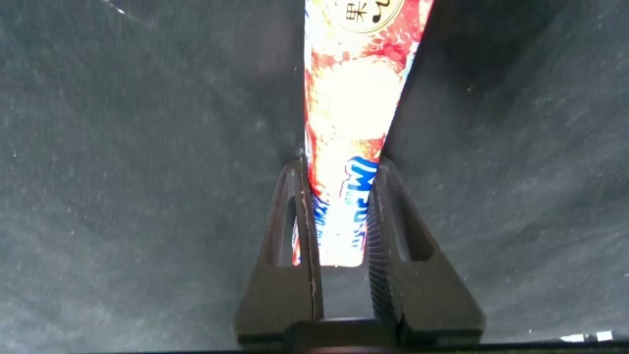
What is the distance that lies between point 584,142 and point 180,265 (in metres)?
0.176

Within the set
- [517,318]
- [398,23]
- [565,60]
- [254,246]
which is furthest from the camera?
[517,318]

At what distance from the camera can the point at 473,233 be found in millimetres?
144

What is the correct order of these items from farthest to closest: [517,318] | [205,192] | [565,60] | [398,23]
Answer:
[517,318]
[205,192]
[565,60]
[398,23]

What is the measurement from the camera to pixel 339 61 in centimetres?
7.7

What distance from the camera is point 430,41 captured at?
9.1 centimetres

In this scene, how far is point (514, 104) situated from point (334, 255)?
0.084 metres

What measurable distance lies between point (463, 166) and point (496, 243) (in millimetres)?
56

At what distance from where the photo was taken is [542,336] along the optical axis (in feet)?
0.723

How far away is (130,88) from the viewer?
97 mm

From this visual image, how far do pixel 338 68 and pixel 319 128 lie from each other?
20 millimetres

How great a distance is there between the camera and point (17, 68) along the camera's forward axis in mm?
91

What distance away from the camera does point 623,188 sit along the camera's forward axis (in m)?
0.129

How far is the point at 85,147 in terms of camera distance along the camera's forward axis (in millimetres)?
109

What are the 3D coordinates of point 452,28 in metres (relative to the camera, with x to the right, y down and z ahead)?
(0.041, -0.042, 0.089)

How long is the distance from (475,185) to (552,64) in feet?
0.159

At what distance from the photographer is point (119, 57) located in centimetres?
9.1

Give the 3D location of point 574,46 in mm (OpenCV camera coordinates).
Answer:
(78, -38, 92)

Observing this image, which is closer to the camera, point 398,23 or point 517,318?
point 398,23

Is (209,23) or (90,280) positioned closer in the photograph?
(209,23)

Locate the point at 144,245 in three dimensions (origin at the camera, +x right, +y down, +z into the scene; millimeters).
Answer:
(-75, 32, 144)

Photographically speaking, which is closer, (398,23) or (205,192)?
(398,23)
